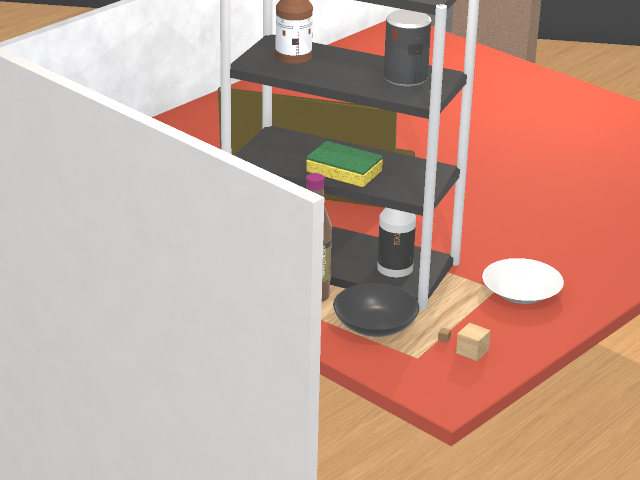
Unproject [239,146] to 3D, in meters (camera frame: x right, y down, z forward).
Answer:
(-0.154, -0.179, 3.094)

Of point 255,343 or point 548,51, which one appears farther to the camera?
point 548,51

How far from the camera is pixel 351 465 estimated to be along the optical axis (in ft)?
11.379

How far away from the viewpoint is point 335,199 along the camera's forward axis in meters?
3.111

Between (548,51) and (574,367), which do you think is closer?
(574,367)

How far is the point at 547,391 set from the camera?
3720mm

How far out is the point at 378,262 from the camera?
9.369 ft

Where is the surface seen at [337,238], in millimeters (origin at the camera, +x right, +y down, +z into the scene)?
(32, -3, 2957)

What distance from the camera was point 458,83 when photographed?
2695mm

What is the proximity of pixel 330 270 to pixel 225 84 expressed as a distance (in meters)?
0.367

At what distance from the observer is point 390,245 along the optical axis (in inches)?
110.80

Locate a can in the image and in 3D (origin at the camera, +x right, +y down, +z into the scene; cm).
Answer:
(407, 47), at (14.3, -31.4, 264.0)

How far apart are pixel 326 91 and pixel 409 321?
0.405 meters

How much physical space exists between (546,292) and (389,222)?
0.304 m

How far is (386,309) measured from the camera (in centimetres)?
277.1

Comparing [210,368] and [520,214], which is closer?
[210,368]

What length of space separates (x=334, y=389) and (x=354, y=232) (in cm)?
81.4

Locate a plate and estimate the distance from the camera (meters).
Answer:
(522, 280), 2.868 meters

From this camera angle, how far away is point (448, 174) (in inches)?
110.17
